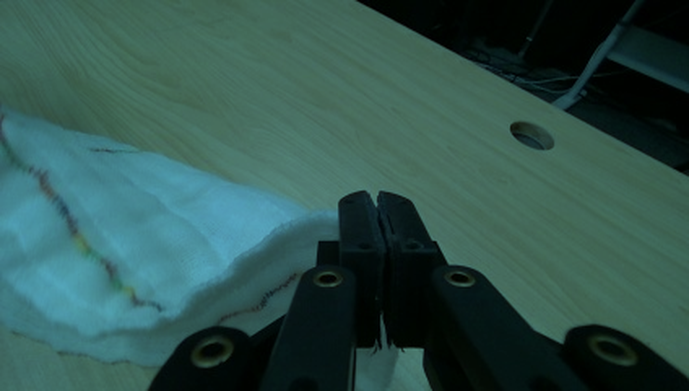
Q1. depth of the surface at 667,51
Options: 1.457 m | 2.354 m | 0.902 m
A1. 1.457 m

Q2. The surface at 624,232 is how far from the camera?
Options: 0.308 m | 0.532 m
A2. 0.308 m

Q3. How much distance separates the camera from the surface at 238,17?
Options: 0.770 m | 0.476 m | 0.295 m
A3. 0.476 m

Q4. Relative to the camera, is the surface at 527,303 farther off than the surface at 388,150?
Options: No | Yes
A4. No

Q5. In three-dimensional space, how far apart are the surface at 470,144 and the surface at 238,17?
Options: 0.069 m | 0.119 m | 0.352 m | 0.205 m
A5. 0.352 m

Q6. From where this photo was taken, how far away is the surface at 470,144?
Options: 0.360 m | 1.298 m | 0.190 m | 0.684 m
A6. 0.360 m

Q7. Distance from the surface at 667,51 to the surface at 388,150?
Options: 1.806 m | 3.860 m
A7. 1.806 m

